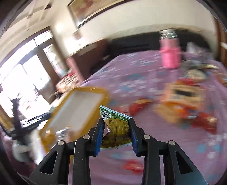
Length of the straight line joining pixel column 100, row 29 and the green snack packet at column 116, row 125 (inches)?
84.1in
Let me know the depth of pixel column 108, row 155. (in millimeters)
183mm
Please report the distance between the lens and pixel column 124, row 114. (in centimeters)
26.1cm
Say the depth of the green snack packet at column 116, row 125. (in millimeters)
99mm
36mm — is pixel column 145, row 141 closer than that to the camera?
Nope
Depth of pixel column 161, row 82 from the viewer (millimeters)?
297mm
